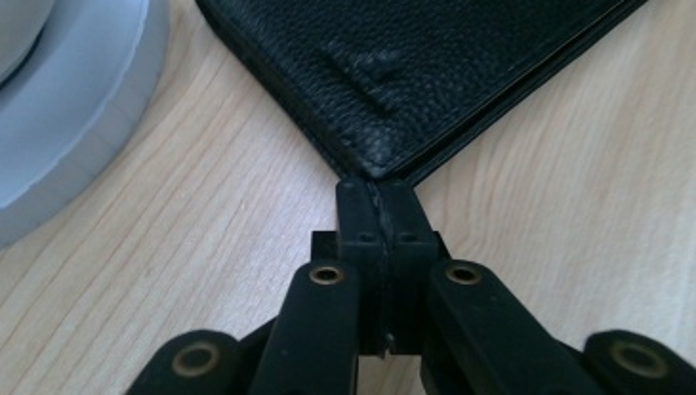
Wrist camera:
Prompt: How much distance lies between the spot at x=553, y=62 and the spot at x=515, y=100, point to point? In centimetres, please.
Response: It's about 1.6 centimetres.

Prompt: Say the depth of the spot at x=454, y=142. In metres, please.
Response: Looks like 0.120 metres.

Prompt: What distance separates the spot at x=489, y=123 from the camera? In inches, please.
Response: Around 5.0 inches.

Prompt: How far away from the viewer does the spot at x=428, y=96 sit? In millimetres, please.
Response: About 116 millimetres.

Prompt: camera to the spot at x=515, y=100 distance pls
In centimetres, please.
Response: Estimated at 12.8 centimetres.

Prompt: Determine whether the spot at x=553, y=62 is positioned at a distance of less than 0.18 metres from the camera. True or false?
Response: true

